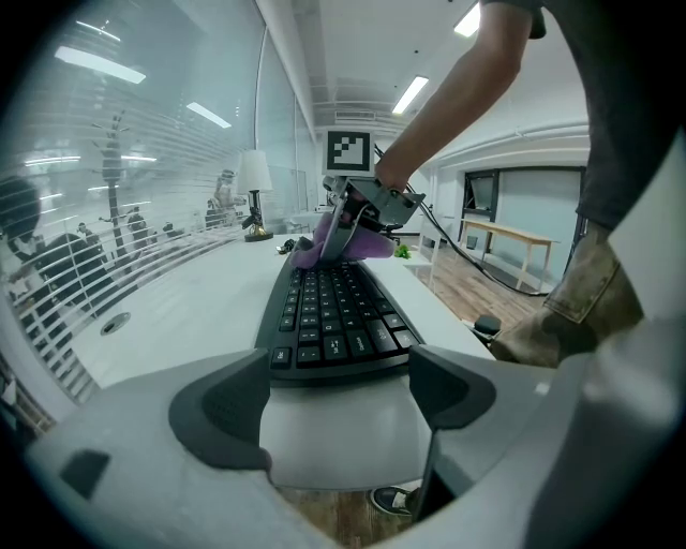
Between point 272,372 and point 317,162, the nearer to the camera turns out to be point 272,372.
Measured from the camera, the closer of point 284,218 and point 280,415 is point 280,415.
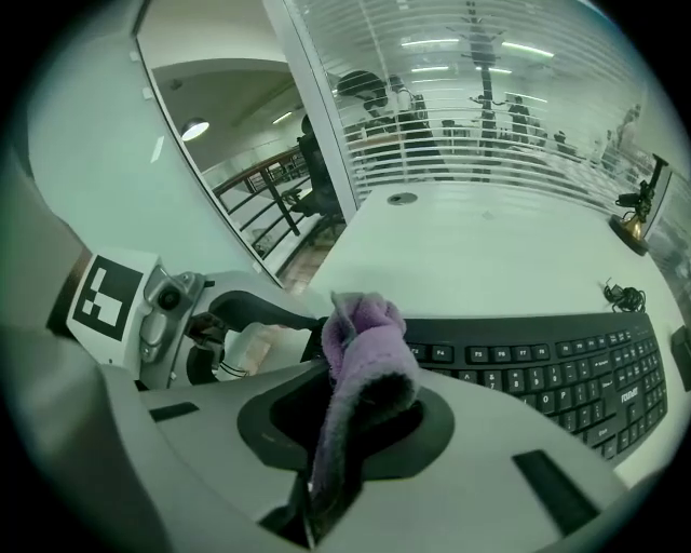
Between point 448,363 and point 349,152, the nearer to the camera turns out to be point 448,363.
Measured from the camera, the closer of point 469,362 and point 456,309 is point 469,362.
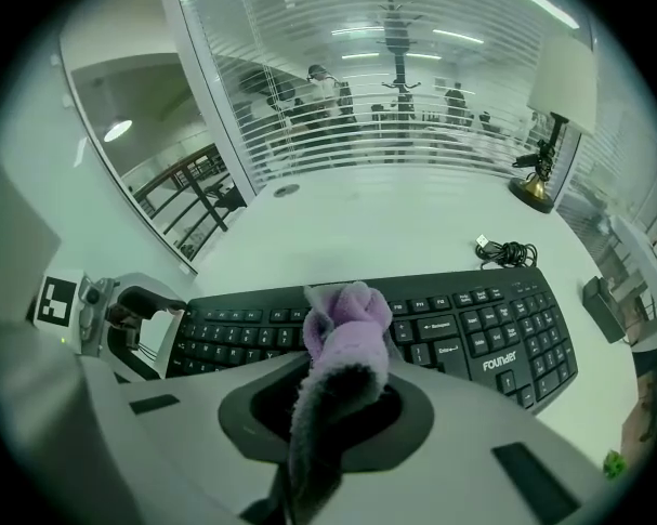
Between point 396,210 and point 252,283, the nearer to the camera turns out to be point 252,283.
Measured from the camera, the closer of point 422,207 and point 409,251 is point 409,251.
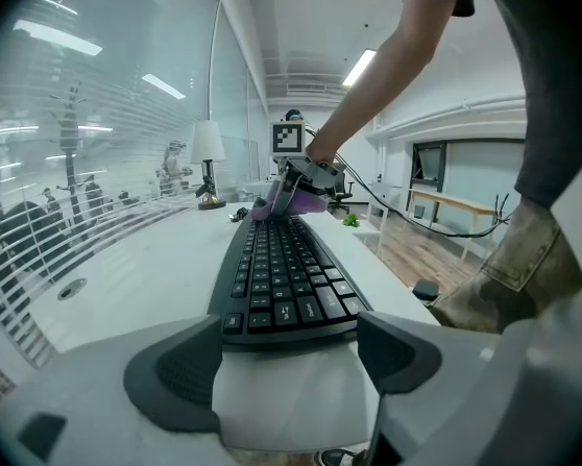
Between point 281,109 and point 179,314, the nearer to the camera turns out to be point 179,314.
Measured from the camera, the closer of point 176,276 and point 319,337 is point 319,337.
